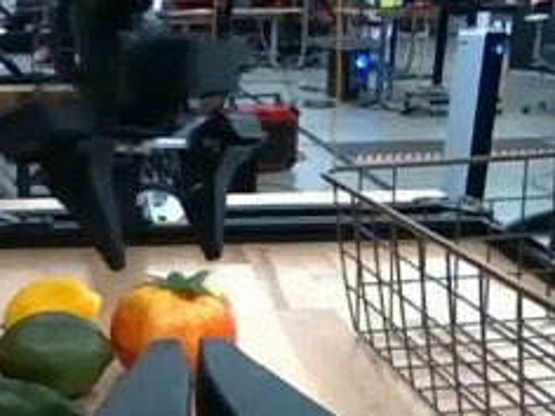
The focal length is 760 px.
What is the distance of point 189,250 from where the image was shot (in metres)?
0.75

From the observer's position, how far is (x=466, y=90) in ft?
10.29

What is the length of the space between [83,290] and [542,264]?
402 millimetres

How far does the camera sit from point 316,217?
2.660 feet

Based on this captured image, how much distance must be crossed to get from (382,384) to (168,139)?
209 mm

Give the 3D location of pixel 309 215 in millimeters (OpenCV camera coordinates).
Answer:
(29, 8, 829)

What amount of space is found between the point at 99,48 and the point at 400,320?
286 millimetres

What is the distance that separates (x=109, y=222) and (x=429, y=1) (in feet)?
15.51

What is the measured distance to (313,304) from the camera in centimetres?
63.5

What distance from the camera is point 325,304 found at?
63.7cm

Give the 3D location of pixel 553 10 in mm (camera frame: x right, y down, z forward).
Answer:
(1383, -1012, 4395)

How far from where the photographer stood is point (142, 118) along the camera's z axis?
448 millimetres

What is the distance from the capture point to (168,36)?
0.44 metres

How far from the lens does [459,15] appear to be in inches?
194.13

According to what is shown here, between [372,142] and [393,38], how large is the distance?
44.76 inches

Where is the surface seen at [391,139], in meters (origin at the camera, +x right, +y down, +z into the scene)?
(0.549, -0.339, 4.108)

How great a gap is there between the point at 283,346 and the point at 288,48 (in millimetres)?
4429

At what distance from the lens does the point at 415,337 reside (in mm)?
589
